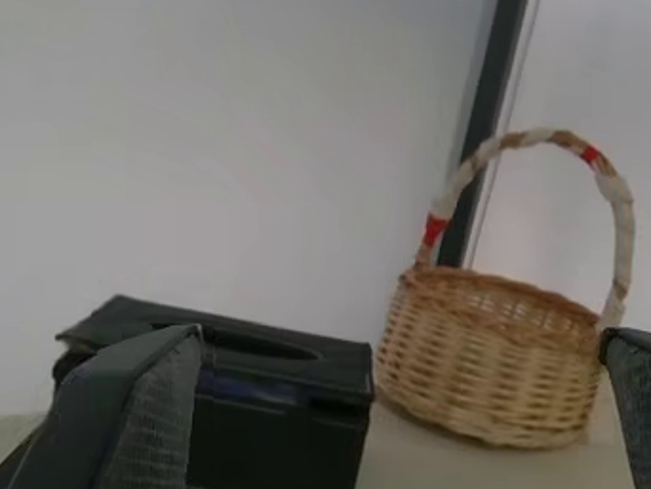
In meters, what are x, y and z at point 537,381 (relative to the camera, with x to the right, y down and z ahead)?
(0.168, 0.109, 0.588)

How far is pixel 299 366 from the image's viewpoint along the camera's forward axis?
1.631ft

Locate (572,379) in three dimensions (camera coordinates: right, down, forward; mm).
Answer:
(198, 109, 598)

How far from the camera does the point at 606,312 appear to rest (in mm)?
620

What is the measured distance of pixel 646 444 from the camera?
3.51 inches

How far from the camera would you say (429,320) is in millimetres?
616

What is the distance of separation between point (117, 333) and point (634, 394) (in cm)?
44.1

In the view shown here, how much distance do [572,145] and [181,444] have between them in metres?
0.59

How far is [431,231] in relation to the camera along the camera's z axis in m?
0.71

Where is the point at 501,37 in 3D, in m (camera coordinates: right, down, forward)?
(0.216, -0.254, 0.942)

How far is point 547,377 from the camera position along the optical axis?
0.59 m

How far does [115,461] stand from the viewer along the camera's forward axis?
66 millimetres

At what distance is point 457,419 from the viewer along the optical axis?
0.59 m

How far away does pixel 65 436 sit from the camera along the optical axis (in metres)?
0.07

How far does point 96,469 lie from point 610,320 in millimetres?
612
